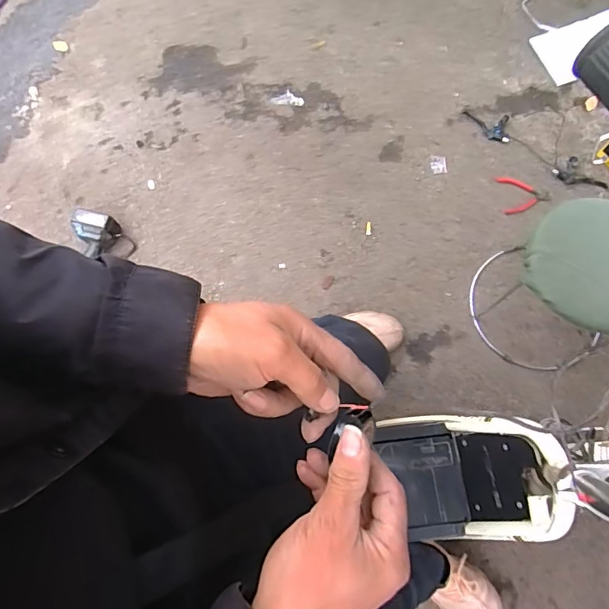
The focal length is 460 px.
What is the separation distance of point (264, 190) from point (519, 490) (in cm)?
101.7

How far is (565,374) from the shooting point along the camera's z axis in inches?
46.23

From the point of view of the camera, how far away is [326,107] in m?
1.443

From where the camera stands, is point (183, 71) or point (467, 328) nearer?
point (467, 328)

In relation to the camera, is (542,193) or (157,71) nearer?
(542,193)

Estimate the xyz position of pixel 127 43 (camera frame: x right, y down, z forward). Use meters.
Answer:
(-0.597, -0.880, 1.556)

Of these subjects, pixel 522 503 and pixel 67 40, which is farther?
pixel 67 40

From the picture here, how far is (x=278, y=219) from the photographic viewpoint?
134.8cm

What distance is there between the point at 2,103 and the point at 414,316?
1443 mm

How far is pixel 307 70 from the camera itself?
1483mm

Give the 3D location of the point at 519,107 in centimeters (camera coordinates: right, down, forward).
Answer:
(66.3, -61.0, 142.4)

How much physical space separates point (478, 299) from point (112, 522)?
1.118 metres

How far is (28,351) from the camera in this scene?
0.277 meters

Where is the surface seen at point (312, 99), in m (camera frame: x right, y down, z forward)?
(0.025, -0.644, 1.450)

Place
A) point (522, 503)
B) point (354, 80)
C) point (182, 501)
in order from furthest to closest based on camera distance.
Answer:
point (354, 80) → point (522, 503) → point (182, 501)

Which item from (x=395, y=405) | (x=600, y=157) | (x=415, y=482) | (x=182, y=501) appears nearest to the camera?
(x=182, y=501)

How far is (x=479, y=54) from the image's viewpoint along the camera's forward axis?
147.5 centimetres

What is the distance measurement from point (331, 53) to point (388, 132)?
0.357 metres

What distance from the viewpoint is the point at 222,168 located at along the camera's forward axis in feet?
4.602

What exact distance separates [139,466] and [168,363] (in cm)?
10.3

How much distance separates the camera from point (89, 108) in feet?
4.845

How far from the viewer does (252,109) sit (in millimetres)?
1460

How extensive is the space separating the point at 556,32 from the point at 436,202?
700mm
